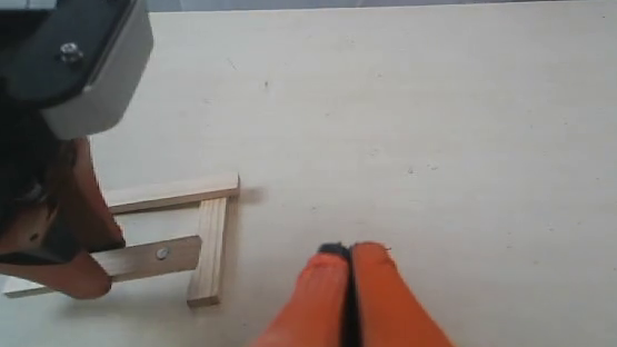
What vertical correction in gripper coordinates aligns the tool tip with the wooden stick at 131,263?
Down 96 mm.
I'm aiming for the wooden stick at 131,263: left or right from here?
Left.
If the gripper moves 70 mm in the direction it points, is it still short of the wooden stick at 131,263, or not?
Yes.
